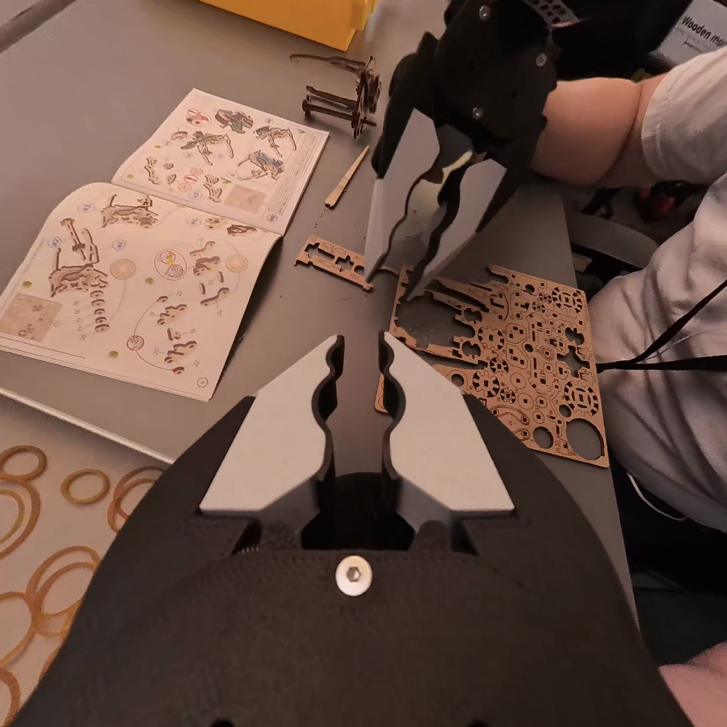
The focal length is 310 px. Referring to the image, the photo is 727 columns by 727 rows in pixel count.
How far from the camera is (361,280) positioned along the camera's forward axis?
0.25m

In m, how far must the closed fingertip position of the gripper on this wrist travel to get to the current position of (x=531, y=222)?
0.29

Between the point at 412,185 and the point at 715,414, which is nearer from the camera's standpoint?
the point at 412,185

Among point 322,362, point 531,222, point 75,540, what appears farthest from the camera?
point 531,222

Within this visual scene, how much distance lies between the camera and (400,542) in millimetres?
166

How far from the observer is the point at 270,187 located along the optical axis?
274 millimetres

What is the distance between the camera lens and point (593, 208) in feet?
2.45

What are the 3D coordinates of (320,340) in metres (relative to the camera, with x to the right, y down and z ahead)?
(-0.032, -0.017, 0.225)

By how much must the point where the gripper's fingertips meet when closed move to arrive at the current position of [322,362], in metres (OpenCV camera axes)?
(-0.014, 0.014, -0.042)

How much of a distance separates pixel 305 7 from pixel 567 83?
31.4cm

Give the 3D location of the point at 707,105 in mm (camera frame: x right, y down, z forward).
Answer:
(308, -231, 273)

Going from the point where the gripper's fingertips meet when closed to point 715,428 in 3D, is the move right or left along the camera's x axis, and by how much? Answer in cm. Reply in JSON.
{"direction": "right", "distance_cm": 29.4}

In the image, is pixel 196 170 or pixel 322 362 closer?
pixel 322 362

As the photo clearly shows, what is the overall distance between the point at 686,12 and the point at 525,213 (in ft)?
1.83

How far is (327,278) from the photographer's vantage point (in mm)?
248

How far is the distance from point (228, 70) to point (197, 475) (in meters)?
0.45

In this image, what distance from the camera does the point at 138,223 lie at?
21.6cm

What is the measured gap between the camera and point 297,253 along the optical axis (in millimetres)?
253

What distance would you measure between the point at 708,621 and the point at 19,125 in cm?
76.5

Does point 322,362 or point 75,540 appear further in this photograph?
point 75,540

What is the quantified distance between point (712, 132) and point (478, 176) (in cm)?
27.2

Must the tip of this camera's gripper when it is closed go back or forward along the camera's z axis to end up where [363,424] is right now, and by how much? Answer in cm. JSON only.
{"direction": "forward", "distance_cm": 5.3}

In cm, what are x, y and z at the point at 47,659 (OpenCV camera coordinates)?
(-13.8, 13.0, 13.3)

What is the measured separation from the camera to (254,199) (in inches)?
10.41

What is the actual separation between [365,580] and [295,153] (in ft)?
1.16

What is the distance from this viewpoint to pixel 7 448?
16.2cm

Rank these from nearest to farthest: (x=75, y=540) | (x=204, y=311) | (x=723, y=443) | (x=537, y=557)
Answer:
(x=537, y=557), (x=75, y=540), (x=204, y=311), (x=723, y=443)
